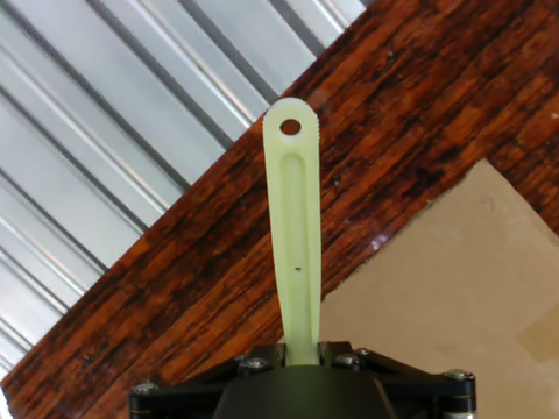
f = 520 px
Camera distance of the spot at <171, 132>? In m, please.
0.34 meters
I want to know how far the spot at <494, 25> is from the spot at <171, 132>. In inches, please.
8 inches
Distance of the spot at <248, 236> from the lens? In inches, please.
14 inches
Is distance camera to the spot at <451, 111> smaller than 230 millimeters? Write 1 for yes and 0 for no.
0
